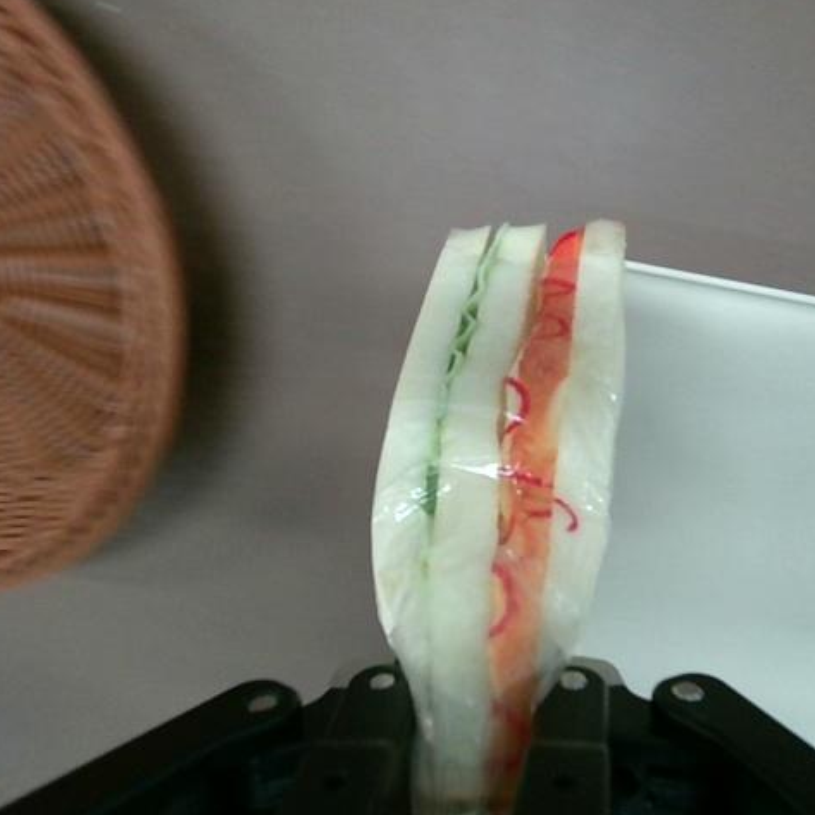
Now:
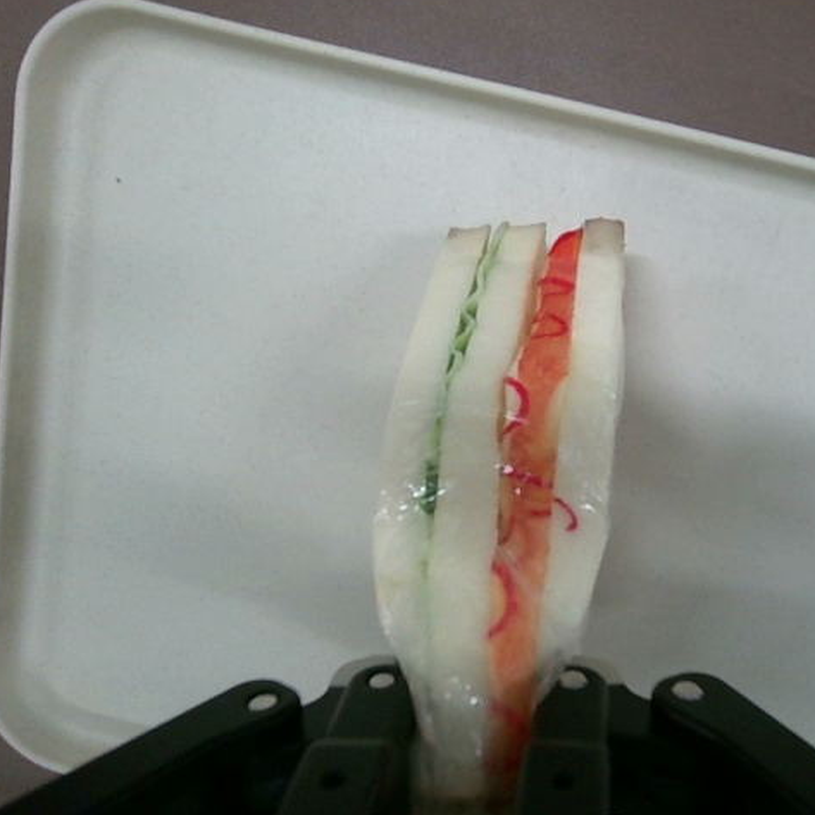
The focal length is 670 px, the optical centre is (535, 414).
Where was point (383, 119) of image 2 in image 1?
[741, 313]
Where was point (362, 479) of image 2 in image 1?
[709, 544]
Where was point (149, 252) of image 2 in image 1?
hidden
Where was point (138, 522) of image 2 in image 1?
hidden
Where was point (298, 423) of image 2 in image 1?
[667, 509]
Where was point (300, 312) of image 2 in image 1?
[673, 439]
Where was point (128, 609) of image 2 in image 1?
hidden
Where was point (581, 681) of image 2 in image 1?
on the gripper
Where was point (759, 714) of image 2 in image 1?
on the gripper
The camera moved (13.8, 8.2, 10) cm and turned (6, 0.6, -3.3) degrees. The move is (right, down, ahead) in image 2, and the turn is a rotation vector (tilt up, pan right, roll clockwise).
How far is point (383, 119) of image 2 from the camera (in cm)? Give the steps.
In image 1: (741, 313)
Lens distortion: small
Without the rotation = (741, 313) rotated by (-6, -0.6, 3.3) degrees = (735, 396)
Shift in x = 735 - 383 = 352 px
Pixels from centre = 735 - 535 = 200 px
Depth = (focal length * move right - pixels from centre * move ahead) / shift = (670 * 13.8 - 200 * 10) / 352 = (9246 - 2000) / 352 = 7246 / 352 = 20.6 cm
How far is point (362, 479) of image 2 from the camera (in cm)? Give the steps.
In image 1: (709, 544)
Lens distortion: small
Without the rotation = (709, 544) rotated by (-6, -0.6, 3.3) degrees = (696, 628)
Shift in x = 696 - 362 = 334 px
Pixels from centre = 696 - 535 = 161 px
Depth = (focal length * move right - pixels from centre * move ahead) / shift = (670 * 13.8 - 161 * 10) / 334 = (9246 - 1610) / 334 = 7636 / 334 = 22.9 cm
